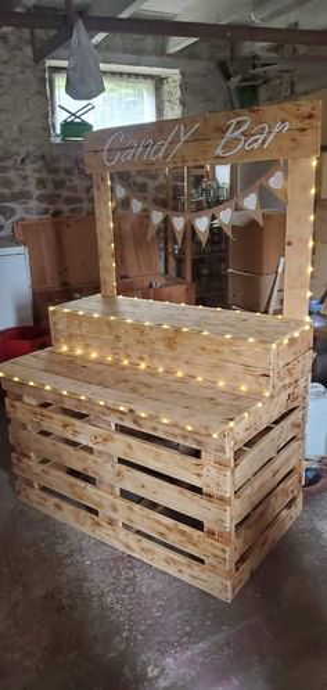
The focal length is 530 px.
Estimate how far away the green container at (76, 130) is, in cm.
449.2
